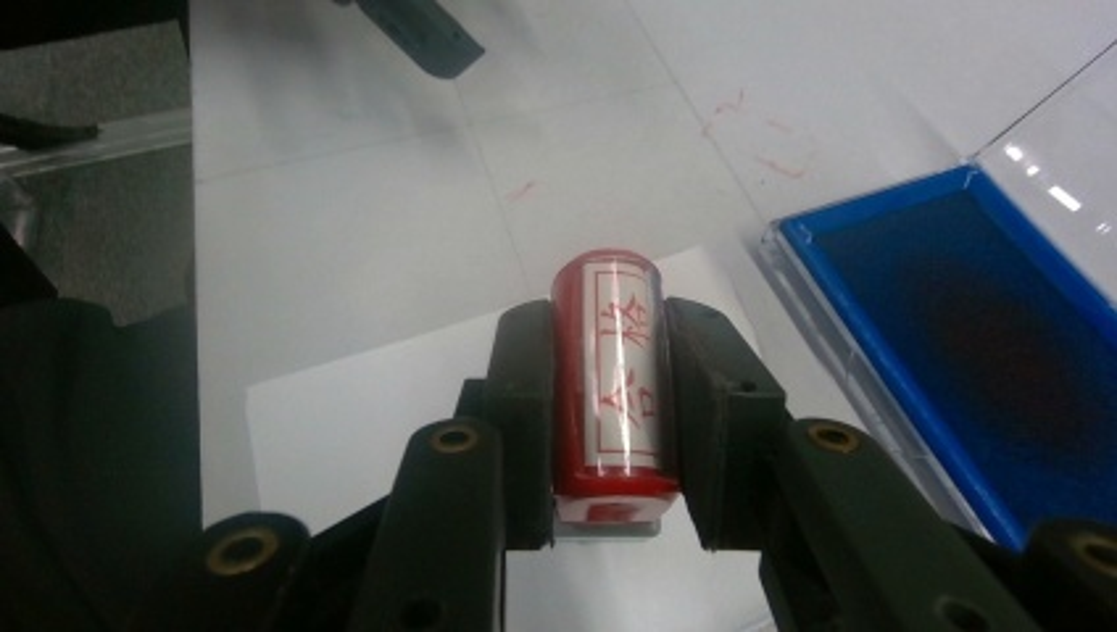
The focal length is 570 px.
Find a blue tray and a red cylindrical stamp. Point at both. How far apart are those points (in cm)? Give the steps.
Blue tray: at (983, 325), depth ≈ 17.6 cm
Red cylindrical stamp: at (615, 446), depth ≈ 8.4 cm
Gap in the image plane ≈ 12.5 cm
Depth gap = 17.6 - 8.4 = 9.2 cm
Total distance = √(gap in the image plane² + depth gap²) = √(12.5² + 9.2²) = 15.5 cm
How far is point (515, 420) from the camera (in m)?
0.08
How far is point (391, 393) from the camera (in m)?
0.17
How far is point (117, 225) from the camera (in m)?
1.12
